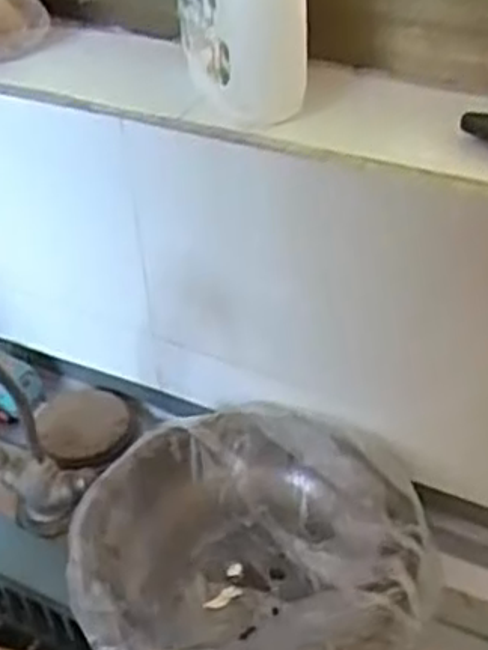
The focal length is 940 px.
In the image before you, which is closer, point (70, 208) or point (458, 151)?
point (458, 151)

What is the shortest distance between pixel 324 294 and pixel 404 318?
0.166ft

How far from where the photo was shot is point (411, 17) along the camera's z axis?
54.9cm

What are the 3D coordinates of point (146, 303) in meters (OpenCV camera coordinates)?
(-0.067, -0.015, 0.652)

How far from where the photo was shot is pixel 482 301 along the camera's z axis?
1.771ft

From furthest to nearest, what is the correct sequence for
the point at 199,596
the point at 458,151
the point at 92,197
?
the point at 92,197 > the point at 199,596 > the point at 458,151

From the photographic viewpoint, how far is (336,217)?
539 millimetres

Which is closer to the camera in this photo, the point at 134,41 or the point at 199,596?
the point at 199,596

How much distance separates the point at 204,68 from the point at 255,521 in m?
0.281

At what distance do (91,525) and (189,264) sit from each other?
0.587 ft

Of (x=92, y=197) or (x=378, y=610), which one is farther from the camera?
(x=92, y=197)

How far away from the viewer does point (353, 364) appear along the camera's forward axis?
609 mm

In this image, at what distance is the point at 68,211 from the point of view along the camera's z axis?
0.658 metres

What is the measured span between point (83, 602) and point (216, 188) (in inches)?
9.87

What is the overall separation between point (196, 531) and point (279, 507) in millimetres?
59

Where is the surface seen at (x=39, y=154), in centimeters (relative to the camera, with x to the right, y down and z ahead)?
(-13.5, -11.2, 62.9)

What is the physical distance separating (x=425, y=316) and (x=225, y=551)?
200 mm

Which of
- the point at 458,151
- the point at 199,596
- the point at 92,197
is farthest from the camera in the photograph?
the point at 92,197

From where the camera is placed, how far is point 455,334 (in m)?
0.563

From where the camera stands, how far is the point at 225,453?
62.2 cm

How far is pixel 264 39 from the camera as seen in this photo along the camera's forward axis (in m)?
0.493

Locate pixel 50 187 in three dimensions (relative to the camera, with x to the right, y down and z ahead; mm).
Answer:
(-133, -93, 649)

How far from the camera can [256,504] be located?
61.8cm
